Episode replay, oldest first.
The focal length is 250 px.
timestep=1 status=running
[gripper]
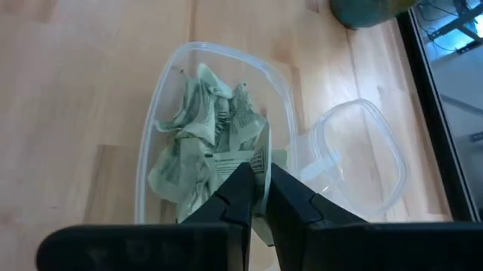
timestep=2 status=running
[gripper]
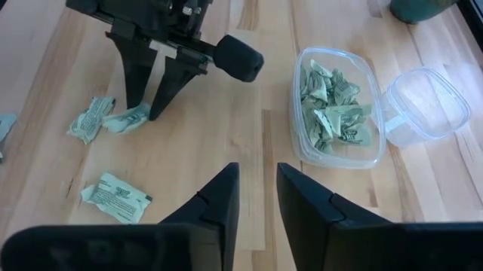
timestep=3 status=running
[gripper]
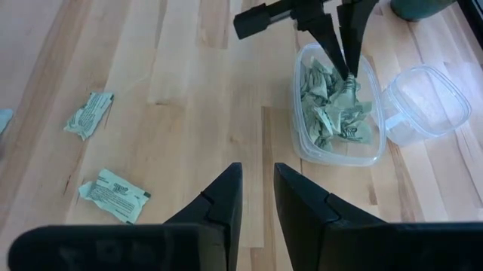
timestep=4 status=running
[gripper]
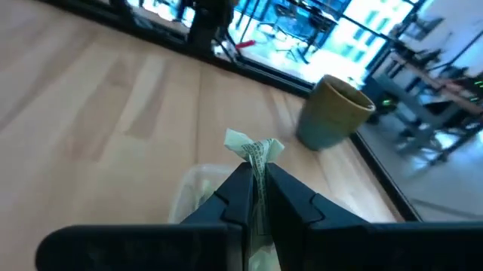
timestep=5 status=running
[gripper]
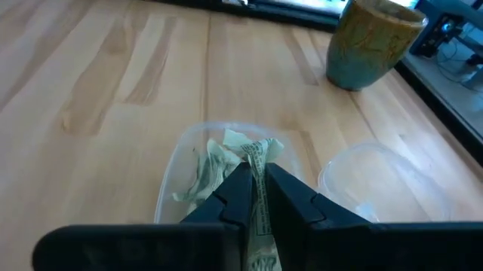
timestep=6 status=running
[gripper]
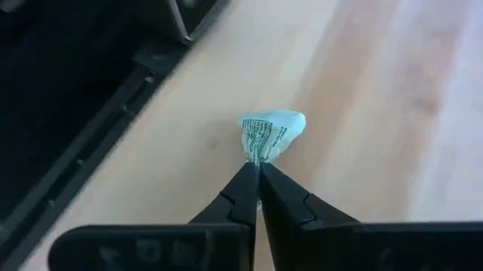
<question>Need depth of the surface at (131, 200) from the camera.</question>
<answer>0.116 metres</answer>
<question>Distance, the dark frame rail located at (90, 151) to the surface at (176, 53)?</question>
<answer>0.070 metres</answer>
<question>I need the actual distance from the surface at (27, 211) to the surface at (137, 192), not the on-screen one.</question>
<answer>0.050 metres</answer>
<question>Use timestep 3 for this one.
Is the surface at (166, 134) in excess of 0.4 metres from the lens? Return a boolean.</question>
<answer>False</answer>
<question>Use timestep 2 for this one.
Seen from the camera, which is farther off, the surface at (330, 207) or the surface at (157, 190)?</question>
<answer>The surface at (157, 190)</answer>
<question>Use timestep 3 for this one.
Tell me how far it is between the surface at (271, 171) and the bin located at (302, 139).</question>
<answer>0.048 metres</answer>
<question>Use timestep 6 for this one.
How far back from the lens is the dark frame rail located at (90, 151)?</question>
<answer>0.123 metres</answer>
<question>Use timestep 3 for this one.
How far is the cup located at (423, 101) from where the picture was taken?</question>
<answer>0.349 metres</answer>
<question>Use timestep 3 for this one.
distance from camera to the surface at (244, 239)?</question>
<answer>0.231 metres</answer>
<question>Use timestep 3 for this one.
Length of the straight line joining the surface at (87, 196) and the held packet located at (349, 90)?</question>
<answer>0.282 metres</answer>
